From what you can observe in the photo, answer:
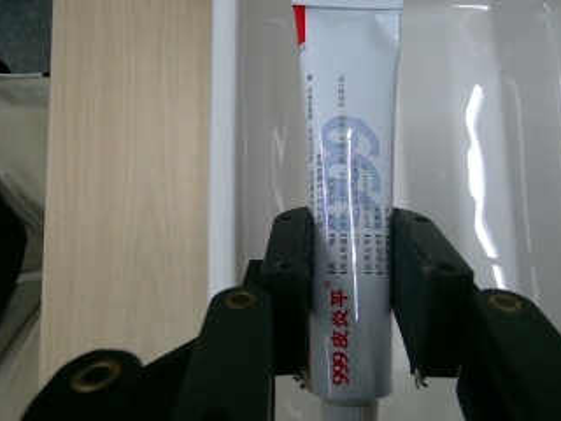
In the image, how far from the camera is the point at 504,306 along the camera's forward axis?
0.206 feet

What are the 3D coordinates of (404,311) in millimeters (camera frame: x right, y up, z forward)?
(27, -22, 82)

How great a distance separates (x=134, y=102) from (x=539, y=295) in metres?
0.275

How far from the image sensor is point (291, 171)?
236 mm

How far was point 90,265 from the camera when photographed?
24.9 centimetres

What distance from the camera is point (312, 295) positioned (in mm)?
90

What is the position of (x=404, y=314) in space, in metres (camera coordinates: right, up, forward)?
(0.027, -0.023, 0.082)

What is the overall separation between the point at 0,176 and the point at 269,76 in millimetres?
260

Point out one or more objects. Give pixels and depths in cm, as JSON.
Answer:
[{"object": "tube", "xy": [347, 158], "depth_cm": 9.1}]

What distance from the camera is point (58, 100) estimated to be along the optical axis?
268 millimetres

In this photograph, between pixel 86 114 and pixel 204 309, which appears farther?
pixel 86 114

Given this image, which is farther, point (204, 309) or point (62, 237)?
point (62, 237)

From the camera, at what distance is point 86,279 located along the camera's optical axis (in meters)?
0.248

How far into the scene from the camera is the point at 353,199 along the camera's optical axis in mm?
91

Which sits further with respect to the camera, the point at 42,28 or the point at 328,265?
the point at 42,28

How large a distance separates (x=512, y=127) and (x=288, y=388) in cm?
20.3

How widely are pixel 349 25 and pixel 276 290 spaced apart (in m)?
0.066

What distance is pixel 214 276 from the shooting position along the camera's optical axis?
231mm
